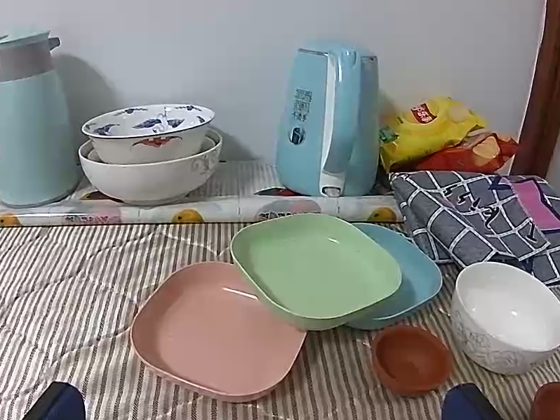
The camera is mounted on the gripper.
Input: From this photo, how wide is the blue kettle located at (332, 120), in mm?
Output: 131 millimeters.
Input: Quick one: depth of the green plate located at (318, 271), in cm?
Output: 41.6 centimeters.
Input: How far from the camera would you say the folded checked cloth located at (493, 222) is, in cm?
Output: 49.8 centimeters.
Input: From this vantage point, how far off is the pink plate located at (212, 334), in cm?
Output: 38.3 centimeters.
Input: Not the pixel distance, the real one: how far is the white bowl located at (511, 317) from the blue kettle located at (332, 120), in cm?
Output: 30.7 centimeters.
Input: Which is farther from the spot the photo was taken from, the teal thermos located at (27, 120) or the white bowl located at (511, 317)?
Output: The teal thermos.
